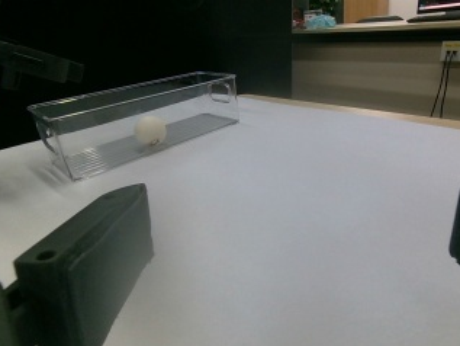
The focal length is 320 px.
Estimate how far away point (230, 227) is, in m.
0.251
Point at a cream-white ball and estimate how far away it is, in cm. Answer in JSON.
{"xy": [150, 130], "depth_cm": 39.4}
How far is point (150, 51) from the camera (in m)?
0.866
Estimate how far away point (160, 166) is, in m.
0.372
